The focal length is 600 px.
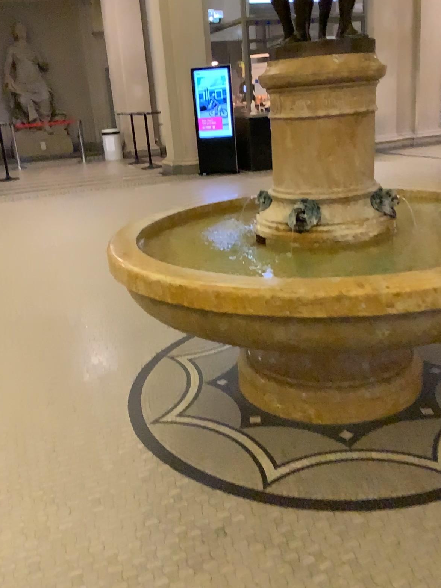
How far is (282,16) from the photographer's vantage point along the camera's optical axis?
8.01ft

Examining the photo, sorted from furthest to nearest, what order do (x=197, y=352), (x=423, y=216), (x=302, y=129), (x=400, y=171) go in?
(x=400, y=171), (x=197, y=352), (x=423, y=216), (x=302, y=129)

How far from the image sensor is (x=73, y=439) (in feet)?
8.65

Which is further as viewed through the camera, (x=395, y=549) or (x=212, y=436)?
(x=212, y=436)

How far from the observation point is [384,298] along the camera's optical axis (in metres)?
1.83

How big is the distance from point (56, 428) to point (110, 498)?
634mm

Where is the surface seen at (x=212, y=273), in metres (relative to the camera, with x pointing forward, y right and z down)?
(2.10, -0.03, -0.07)

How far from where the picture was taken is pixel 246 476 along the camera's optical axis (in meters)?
2.28

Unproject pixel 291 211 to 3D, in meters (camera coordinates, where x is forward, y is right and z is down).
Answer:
(2.55, 0.30, -0.36)

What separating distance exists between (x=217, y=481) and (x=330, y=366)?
733 millimetres

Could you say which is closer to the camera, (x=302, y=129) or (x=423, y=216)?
(x=302, y=129)

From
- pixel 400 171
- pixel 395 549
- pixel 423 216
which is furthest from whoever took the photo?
pixel 400 171

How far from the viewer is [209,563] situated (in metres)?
1.88

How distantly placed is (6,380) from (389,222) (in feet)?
7.10

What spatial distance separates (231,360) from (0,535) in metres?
1.44

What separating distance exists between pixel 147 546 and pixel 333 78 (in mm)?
1836

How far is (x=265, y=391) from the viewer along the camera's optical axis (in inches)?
106

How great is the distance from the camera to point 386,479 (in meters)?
2.20

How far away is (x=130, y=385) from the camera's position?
9.06ft

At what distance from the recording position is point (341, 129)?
2412 mm

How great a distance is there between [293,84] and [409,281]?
100 centimetres

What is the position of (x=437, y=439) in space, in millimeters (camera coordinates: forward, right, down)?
(2391, 867, 580)
